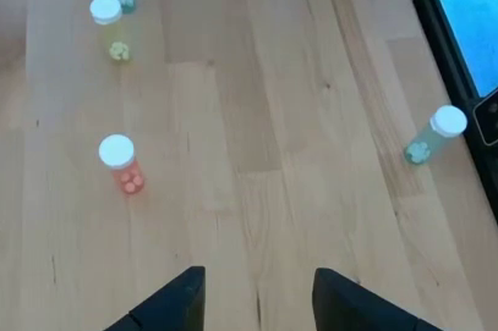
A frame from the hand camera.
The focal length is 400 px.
[request] Scanning the image like a line of English text, which would you come to first, the yellowish bottle at column 100, row 12 or the white cap at column 448, row 121? Answer in JSON.
[reply] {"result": "the yellowish bottle"}
[request] To help a person at the camera spot the white cap at column 448, row 121, should I tell them it's right or left of the yellowish bottle at column 100, row 12? Answer in JSON.
[reply] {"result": "right"}
